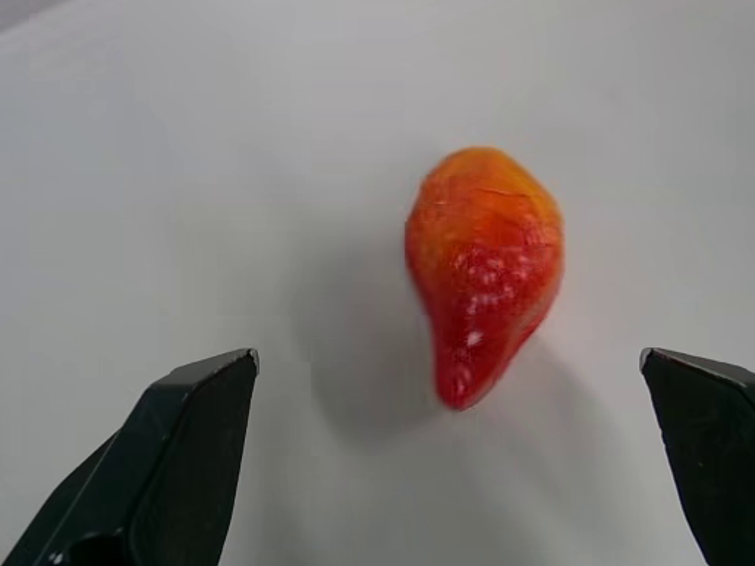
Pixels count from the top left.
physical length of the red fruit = 6.1cm
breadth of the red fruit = 4.0cm
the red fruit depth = 14.5cm
